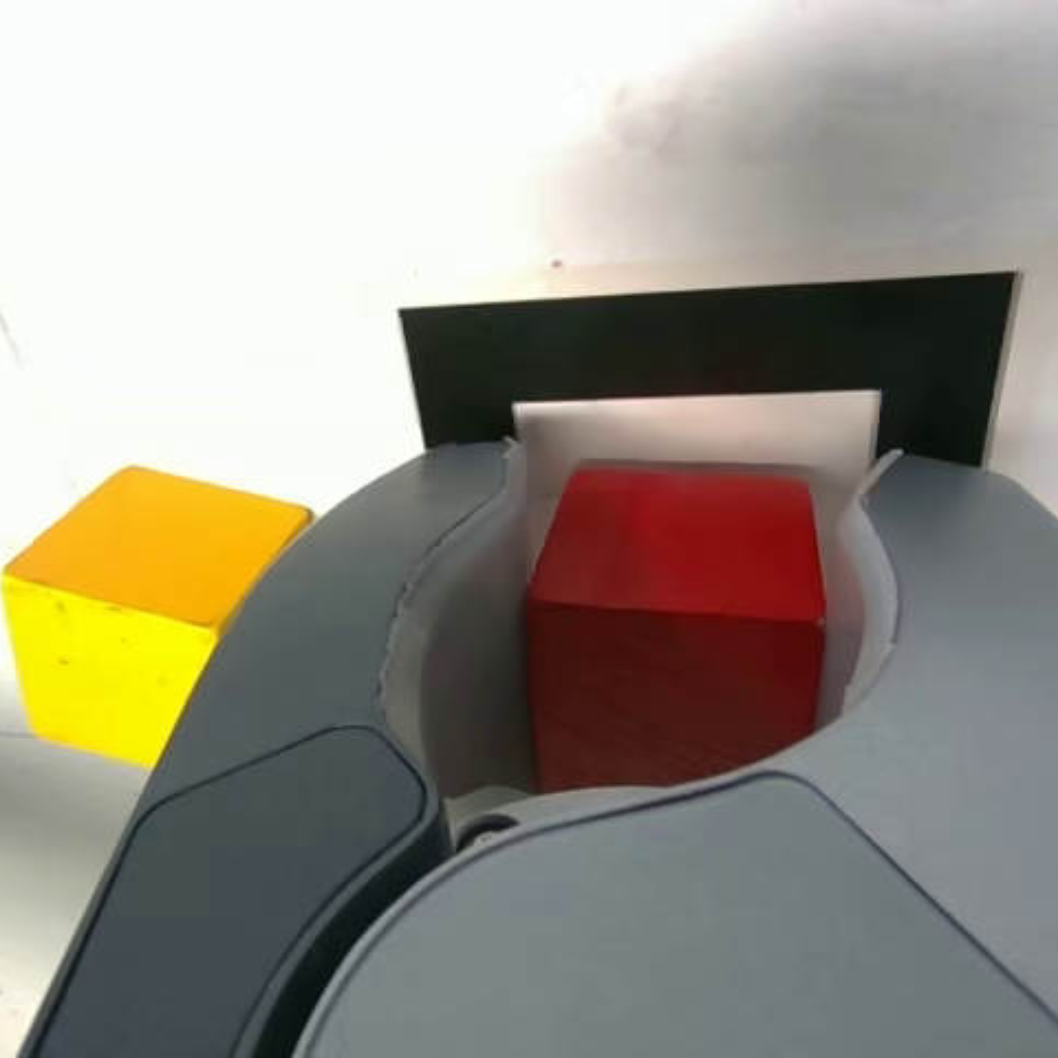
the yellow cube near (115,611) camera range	14.5 cm
